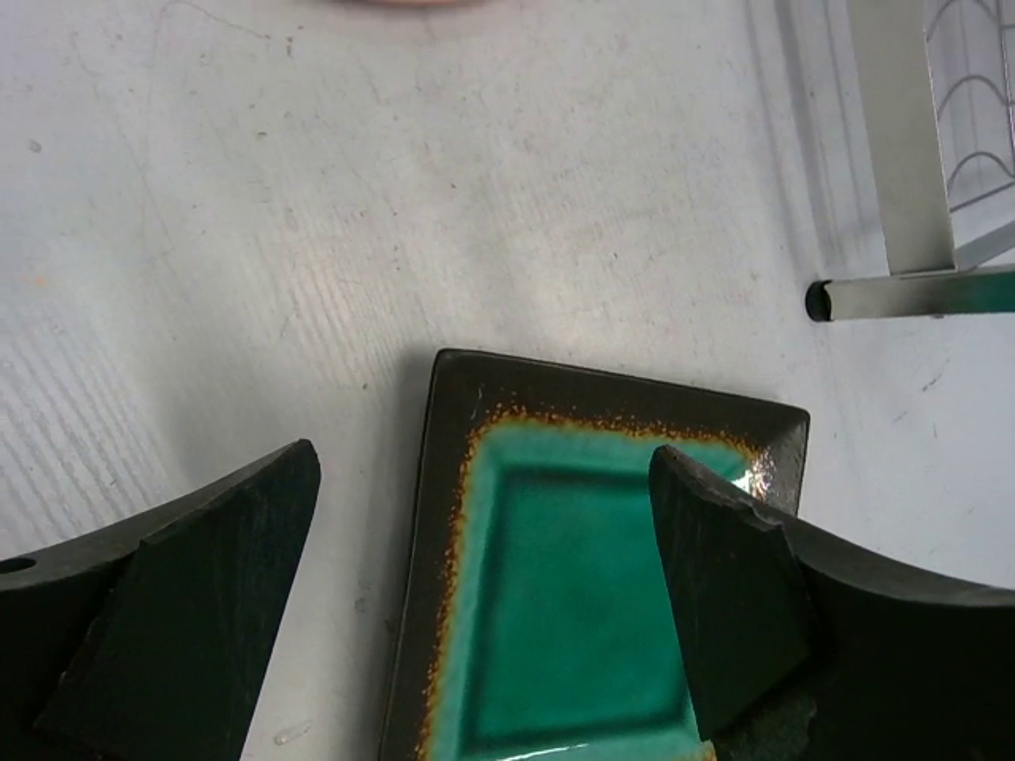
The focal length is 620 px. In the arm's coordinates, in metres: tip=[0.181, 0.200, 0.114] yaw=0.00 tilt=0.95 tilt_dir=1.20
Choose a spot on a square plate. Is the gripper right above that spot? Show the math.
Square plate: at (541, 649)
Where the gripper would land: (375, 425)
Error right in the image ~ 0.070 m
Error up in the image ~ -0.098 m
Image right, in the arm's axes = (cos(yaw), sin(yaw)) = (cos(0.00), sin(0.00)) = (1.000, 0.000)
Image up, in the arm's axes = (-sin(yaw), cos(yaw)) = (0.000, 1.000)
Move = error right * image right + error up * image up = 0.070 * (1.000, 0.000) + (-0.098) * (0.000, 1.000) = (0.070, -0.098) m
Target = tip + move = (0.181, 0.200) + (0.070, -0.098) = (0.251, 0.102) m
Distance to move = sqrt(0.070**2 + (-0.098)**2) = 0.120 m
Lined up (within 0.02 m)? 0.120 >= 0.02, so no
